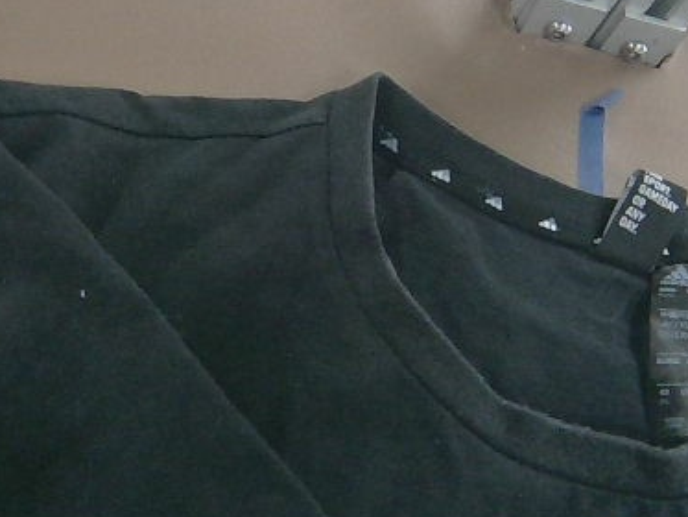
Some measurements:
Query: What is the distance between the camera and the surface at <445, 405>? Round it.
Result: 25 centimeters
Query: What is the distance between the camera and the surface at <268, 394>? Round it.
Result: 24 centimeters
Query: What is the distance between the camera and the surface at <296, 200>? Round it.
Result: 27 centimeters
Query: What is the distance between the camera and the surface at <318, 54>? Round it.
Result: 31 centimeters
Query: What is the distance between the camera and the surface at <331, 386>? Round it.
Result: 25 centimeters
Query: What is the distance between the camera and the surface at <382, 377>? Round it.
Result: 25 centimeters
